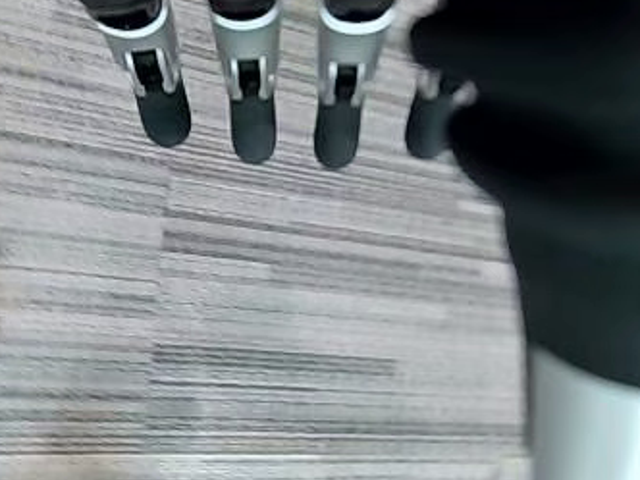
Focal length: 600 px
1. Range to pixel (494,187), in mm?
Roughly 71 millimeters from the viewpoint.
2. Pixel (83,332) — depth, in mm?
It's 561 millimeters away.
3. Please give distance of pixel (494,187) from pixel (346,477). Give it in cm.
Roughly 63.0 centimeters.
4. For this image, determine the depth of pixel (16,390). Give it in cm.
53.8 centimeters.
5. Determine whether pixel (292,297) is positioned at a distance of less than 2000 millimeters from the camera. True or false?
True.
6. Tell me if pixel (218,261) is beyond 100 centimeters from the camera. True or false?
False.
